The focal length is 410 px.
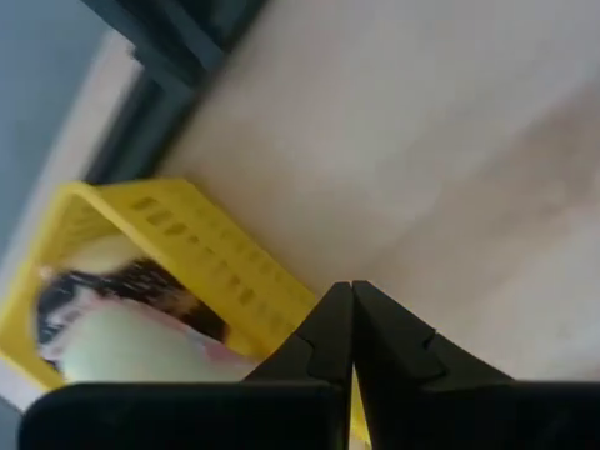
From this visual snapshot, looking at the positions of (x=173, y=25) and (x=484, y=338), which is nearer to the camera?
(x=173, y=25)

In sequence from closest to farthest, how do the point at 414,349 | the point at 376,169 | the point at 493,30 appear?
the point at 414,349
the point at 493,30
the point at 376,169

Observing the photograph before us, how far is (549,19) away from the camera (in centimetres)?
12.0

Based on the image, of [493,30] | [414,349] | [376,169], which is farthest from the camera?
[376,169]

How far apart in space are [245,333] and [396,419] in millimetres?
77

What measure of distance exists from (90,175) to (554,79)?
17.7 centimetres

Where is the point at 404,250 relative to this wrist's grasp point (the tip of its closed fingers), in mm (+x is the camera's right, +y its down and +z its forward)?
(28, -10, 57)

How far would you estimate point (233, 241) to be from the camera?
17.0cm

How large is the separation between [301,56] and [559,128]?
0.300 feet

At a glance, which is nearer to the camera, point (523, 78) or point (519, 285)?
point (523, 78)

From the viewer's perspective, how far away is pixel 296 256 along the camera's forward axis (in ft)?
0.600

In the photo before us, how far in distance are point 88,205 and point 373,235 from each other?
106mm

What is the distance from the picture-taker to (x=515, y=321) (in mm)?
164

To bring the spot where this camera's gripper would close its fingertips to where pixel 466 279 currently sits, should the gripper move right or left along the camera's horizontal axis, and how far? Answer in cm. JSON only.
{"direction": "right", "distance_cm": 5.4}

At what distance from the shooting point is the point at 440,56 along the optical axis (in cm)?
13.3

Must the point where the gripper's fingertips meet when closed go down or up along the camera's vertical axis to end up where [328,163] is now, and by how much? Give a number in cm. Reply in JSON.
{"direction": "up", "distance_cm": 4.4}

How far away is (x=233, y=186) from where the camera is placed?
6.98 inches

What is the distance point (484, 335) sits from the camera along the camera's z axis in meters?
0.171

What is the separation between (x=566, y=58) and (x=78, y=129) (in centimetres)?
19.5

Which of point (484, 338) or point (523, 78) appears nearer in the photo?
point (523, 78)

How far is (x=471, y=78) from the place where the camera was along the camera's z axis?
0.132 meters

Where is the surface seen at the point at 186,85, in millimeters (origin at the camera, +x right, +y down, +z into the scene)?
(-38, -47, 137)

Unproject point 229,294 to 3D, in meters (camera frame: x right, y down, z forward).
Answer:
(-0.024, 0.024, 0.140)

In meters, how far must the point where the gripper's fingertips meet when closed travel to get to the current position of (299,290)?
0.074

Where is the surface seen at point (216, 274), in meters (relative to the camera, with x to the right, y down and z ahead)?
(-0.029, 0.017, 0.143)

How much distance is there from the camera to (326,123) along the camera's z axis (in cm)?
15.3
